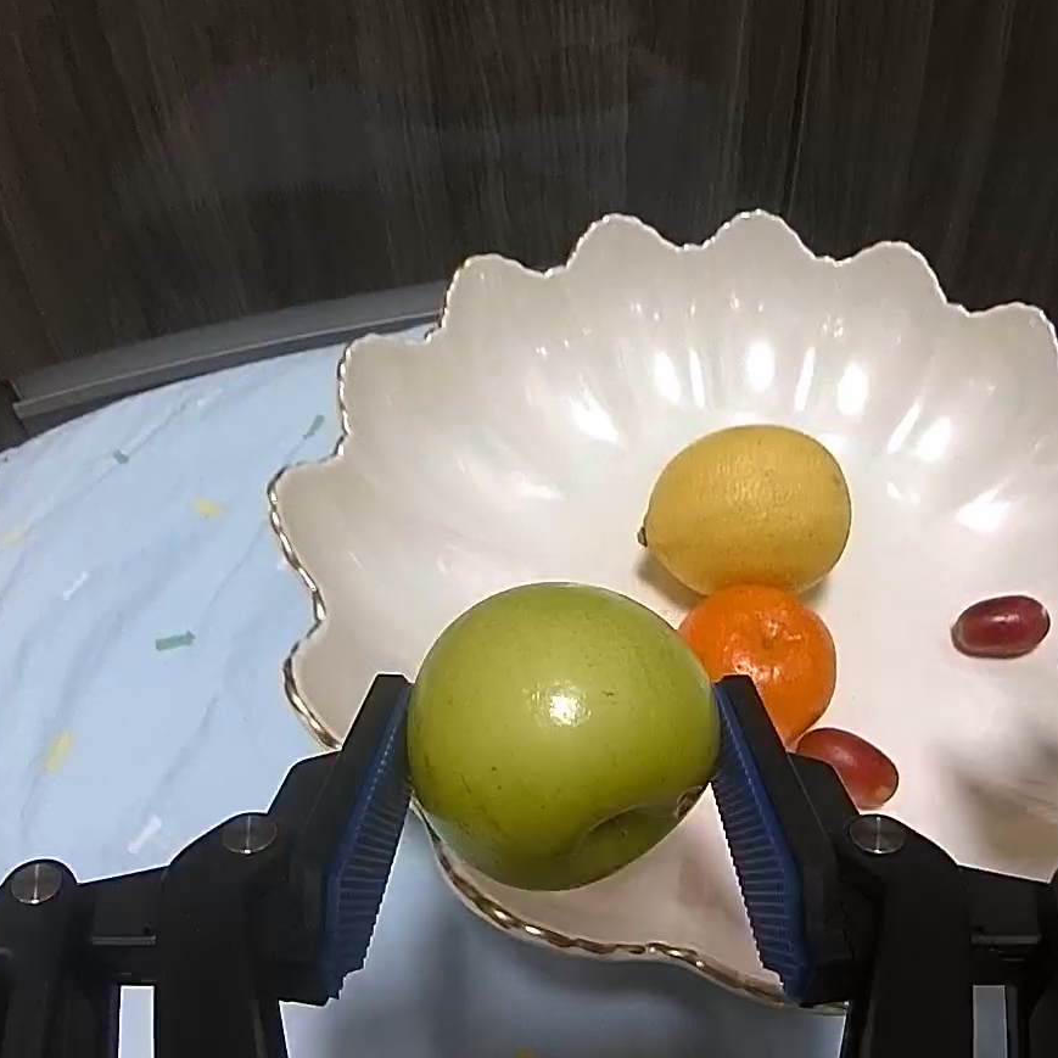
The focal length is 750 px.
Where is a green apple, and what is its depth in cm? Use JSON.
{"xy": [559, 716], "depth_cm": 9.2}
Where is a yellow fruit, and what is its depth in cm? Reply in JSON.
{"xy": [755, 502], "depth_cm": 20.3}
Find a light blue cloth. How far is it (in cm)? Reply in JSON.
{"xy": [85, 628], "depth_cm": 23.7}
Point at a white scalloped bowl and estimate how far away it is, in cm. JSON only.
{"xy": [505, 441], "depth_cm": 26.9}
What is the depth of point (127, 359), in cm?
45.4
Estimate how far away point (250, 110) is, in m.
0.365
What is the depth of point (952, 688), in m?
0.210
